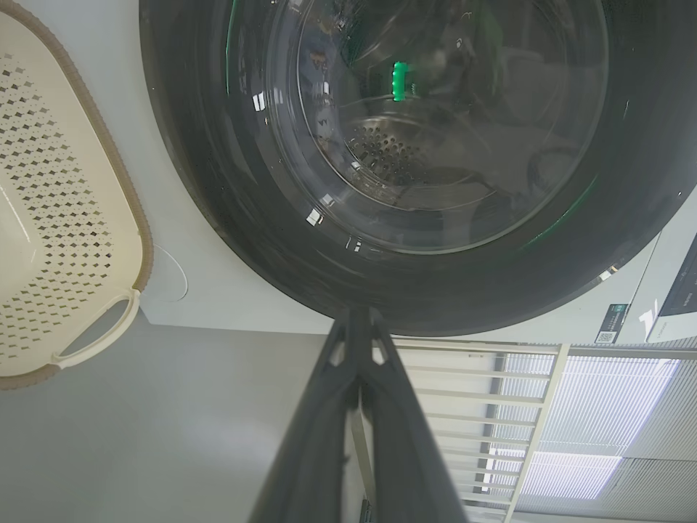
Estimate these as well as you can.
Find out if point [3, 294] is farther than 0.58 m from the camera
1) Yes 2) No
2) No
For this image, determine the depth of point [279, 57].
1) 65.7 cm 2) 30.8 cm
2) 30.8 cm
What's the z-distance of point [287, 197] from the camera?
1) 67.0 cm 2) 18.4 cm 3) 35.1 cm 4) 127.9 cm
3) 35.1 cm
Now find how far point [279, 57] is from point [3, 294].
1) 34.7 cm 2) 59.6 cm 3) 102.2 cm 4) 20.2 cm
1) 34.7 cm
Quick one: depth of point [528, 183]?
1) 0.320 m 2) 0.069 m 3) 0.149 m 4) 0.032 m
1) 0.320 m
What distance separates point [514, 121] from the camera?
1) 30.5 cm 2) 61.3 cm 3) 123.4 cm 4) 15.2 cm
1) 30.5 cm
